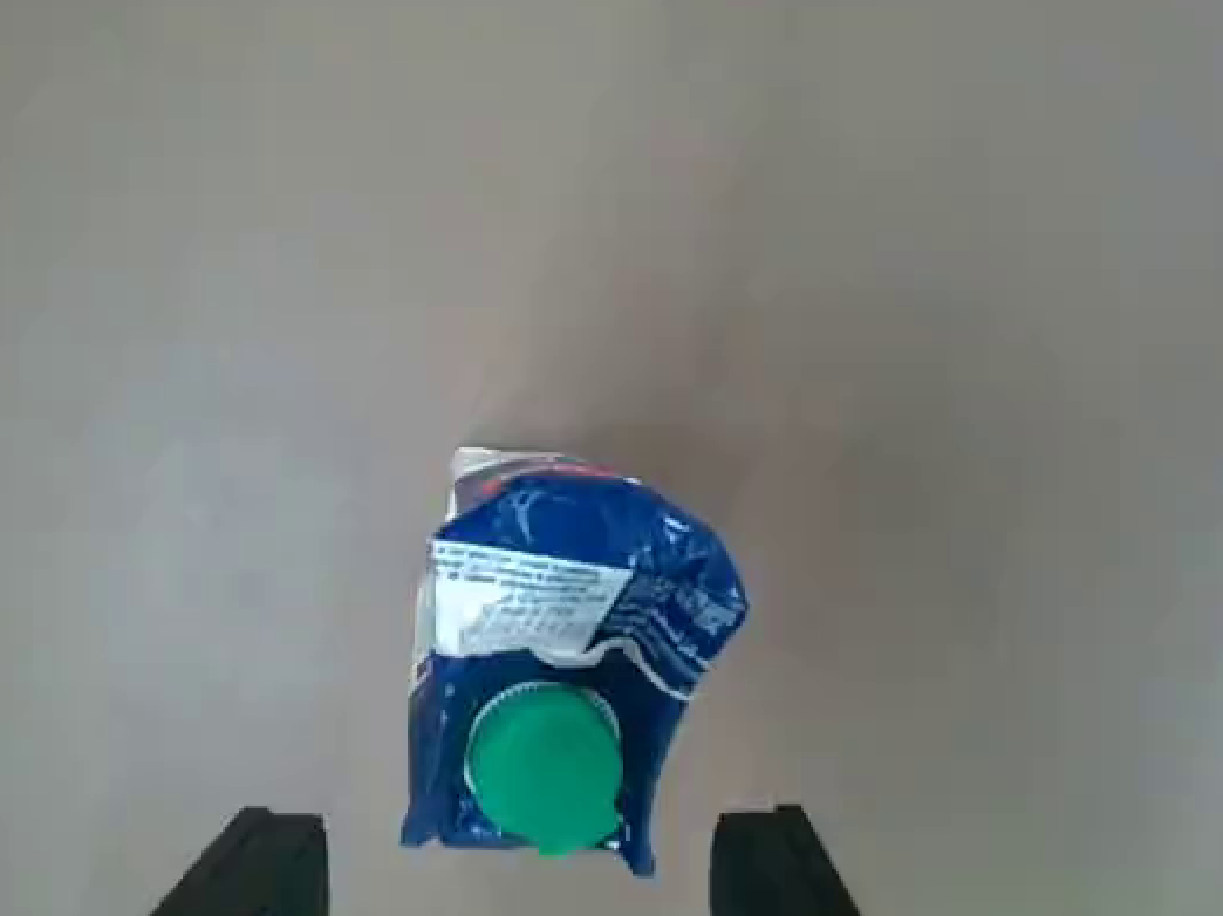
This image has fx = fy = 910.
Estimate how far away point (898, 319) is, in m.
0.368
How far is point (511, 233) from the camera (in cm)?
34.9
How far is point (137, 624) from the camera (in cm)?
35.7
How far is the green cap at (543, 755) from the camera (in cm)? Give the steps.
True size ≈ 3.7 cm
Opposite edges: (543, 685), (543, 853)
Size in the image = 853 − 685 = 168 px
Depth = focal length × true size ÷ size in the image = 910 × 3.7 ÷ 168 = 20.0 cm
